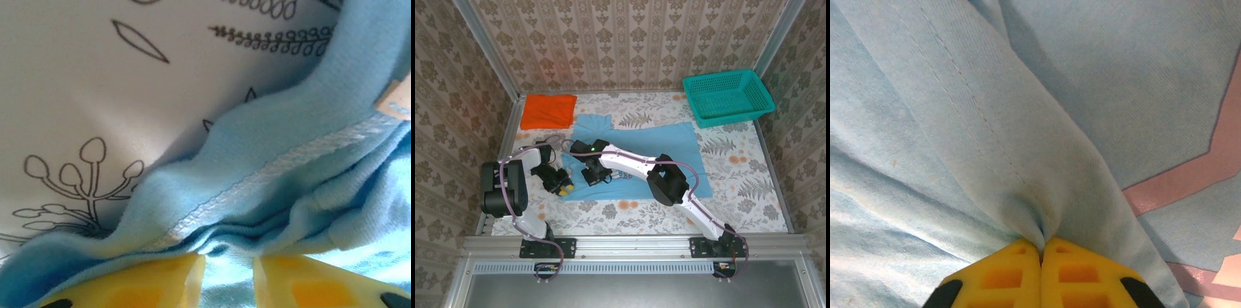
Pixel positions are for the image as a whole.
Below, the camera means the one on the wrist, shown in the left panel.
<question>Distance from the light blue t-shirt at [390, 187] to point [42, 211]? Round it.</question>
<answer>Approximately 7 centimetres.</answer>
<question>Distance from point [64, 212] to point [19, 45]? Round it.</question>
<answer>Approximately 4 centimetres.</answer>
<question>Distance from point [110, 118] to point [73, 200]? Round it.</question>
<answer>Approximately 2 centimetres.</answer>
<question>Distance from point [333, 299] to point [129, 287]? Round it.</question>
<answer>Approximately 4 centimetres.</answer>
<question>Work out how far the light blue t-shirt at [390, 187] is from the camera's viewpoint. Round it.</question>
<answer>About 7 centimetres from the camera.</answer>
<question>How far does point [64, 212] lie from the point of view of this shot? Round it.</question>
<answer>Estimated at 7 centimetres.</answer>
